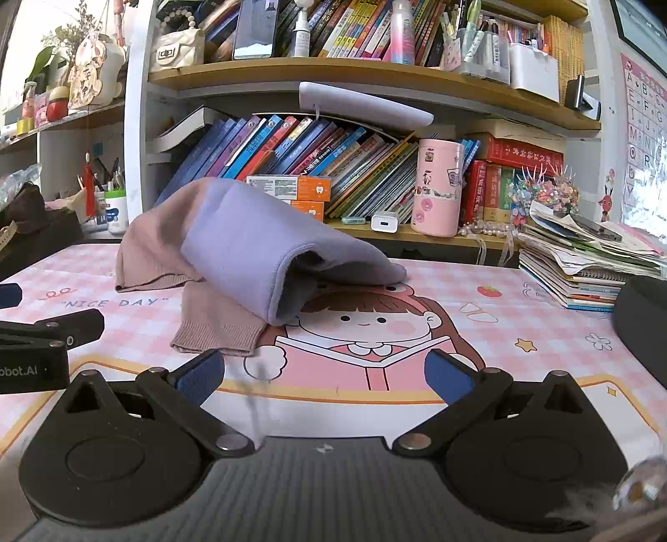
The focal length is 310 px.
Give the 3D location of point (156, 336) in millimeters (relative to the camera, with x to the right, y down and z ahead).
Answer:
(-156, 56, 262)

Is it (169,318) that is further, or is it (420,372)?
(169,318)

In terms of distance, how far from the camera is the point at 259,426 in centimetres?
18.0

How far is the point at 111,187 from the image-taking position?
66.1 centimetres

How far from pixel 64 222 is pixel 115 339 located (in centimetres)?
50.6

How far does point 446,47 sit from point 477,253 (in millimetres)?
409

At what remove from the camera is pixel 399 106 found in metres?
0.422

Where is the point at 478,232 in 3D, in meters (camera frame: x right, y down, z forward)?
(0.302, -0.086, 0.546)

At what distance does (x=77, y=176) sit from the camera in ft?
2.143

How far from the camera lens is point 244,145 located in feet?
1.803

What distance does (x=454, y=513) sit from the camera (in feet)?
0.119

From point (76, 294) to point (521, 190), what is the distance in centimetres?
78.8

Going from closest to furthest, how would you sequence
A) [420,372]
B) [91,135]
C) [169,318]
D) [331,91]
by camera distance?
[420,372], [169,318], [331,91], [91,135]

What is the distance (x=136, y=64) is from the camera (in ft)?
1.327

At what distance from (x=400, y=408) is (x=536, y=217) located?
0.497 metres

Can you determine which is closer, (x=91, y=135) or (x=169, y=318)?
(x=169, y=318)

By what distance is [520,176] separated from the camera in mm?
526

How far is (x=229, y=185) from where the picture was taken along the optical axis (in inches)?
13.95

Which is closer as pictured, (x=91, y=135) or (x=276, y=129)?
(x=276, y=129)

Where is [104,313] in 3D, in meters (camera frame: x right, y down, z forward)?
(-0.246, 0.041, 0.289)

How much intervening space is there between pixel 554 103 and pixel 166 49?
0.745 m

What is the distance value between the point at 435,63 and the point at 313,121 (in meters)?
0.285

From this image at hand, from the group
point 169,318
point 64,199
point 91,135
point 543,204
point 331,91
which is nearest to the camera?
point 169,318
